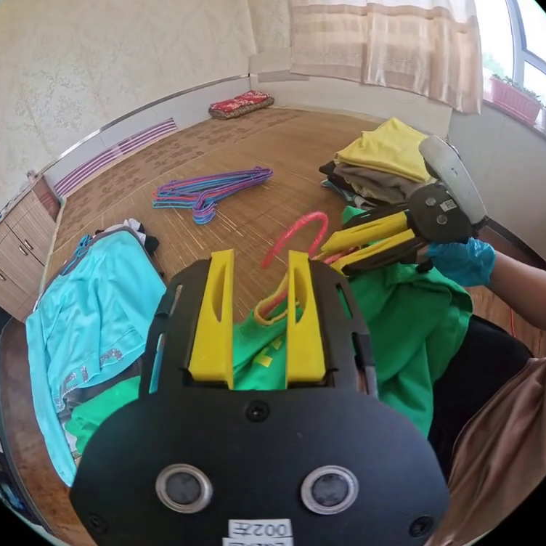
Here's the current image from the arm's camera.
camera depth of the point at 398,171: 41 centimetres
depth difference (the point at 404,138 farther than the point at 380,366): 20 centimetres
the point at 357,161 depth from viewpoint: 48 centimetres
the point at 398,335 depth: 32 centimetres
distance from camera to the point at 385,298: 37 centimetres
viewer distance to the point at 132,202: 91 centimetres
